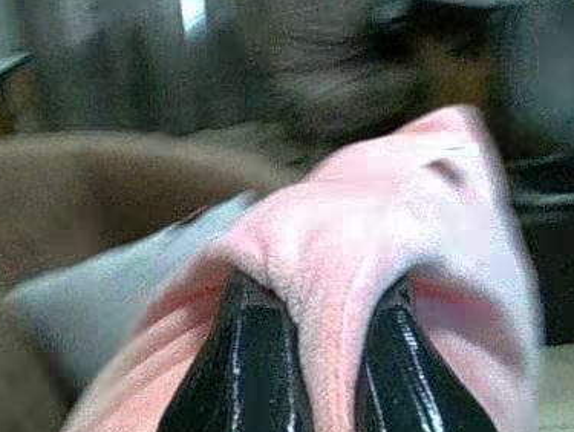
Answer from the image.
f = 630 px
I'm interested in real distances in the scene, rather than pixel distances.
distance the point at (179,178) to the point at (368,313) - 728 mm
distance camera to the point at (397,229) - 91 mm
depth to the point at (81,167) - 759 mm
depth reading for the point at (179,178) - 786 mm
